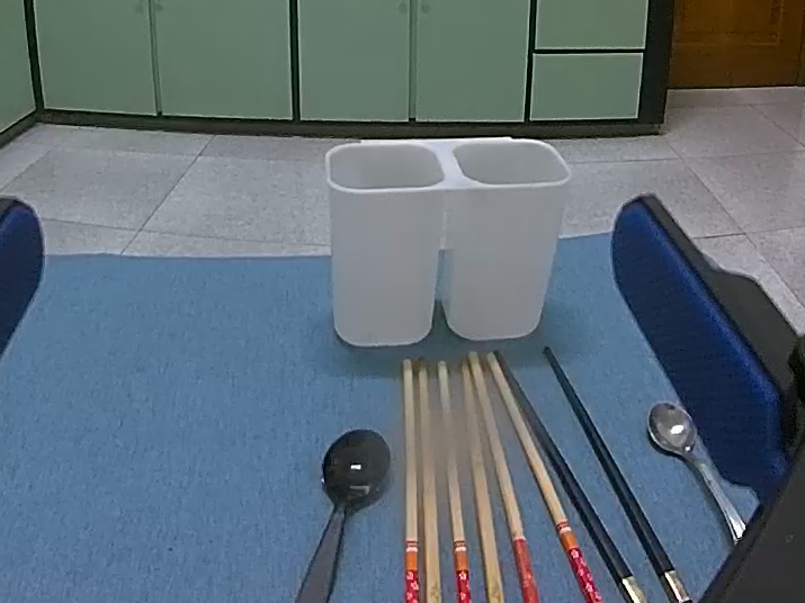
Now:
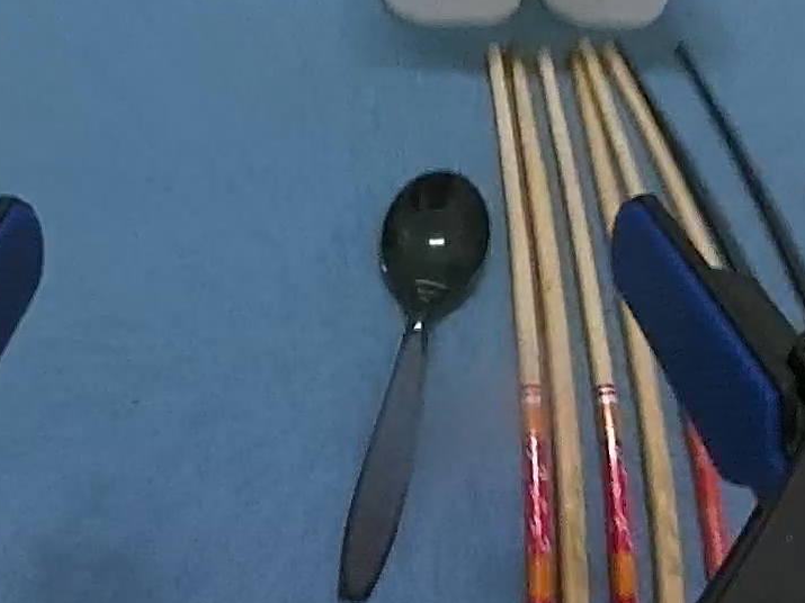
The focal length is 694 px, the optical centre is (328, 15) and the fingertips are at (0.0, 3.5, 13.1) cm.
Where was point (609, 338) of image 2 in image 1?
[467, 518]
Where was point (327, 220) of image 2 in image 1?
[290, 458]
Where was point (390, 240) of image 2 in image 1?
[327, 466]
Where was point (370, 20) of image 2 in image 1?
[325, 346]
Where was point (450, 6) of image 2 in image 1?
[380, 336]
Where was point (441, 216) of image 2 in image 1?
[359, 453]
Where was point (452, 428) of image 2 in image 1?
[360, 566]
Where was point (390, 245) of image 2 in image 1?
[327, 469]
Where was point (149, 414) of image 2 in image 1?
[172, 557]
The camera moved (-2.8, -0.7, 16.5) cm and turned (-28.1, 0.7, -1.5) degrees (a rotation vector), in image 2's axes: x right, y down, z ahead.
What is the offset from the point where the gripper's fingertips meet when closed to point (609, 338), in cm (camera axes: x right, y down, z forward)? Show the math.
Match in image 1: (467, 518)
Lens distortion: too large to triangulate
Depth by eye ~ 18.6 cm
Right of the camera ~ 8.8 cm
Down from the camera ~ 10.0 cm
From the fingertips = (right, down, depth) - fingertips = (8.8, 10.0, 18.6) - (0.0, 3.5, 13.1) = (8.8, 6.5, 5.5) cm
If I closed now, would that point be between the fingertips? no
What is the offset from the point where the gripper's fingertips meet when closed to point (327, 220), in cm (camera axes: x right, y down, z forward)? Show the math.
Match in image 1: (290, 458)
Lens distortion: too large to triangulate
Depth by eye ~ 22.4 cm
Right of the camera ~ 0.0 cm
Down from the camera ~ 6.8 cm
From the fingertips = (right, down, depth) - fingertips = (0.0, 6.8, 22.4) - (0.0, 3.5, 13.1) = (0.0, 3.3, 9.3) cm
If I closed now, would that point be between the fingertips? no
